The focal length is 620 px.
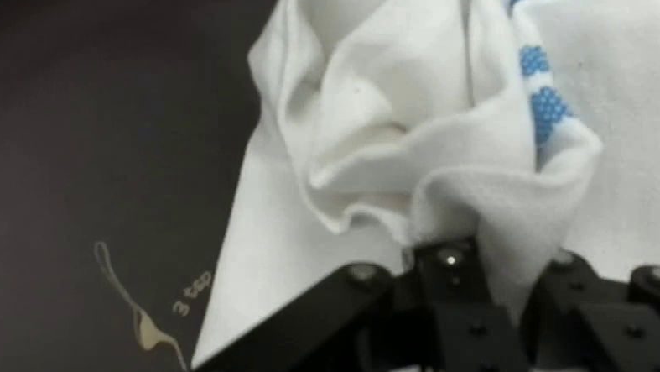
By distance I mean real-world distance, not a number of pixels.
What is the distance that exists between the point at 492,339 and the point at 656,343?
0.083 feet

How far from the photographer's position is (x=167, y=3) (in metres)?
0.198

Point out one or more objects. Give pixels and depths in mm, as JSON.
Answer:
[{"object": "pan", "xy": [25, 154], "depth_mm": 208}, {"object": "dish cloth", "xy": [504, 95], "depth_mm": 144}]

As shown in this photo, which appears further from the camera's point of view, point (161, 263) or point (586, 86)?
point (161, 263)

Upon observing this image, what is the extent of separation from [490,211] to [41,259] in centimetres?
15.7

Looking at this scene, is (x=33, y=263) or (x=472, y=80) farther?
(x=33, y=263)

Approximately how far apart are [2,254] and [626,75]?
0.207 metres

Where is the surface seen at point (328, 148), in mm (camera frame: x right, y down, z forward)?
(0, -10, 159)

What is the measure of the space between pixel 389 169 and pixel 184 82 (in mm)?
88

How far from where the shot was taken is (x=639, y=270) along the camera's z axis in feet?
0.406

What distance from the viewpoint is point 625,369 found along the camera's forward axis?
3.50 inches

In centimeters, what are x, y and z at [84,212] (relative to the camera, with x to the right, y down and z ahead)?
(-8.3, 0.9, 21.3)

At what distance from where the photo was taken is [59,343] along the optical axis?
0.730ft

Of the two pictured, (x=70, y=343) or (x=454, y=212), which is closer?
(x=454, y=212)

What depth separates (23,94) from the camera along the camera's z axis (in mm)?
203

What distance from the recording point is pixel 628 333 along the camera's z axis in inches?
3.82

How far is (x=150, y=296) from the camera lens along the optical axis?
0.220m

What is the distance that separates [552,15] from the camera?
0.161 m
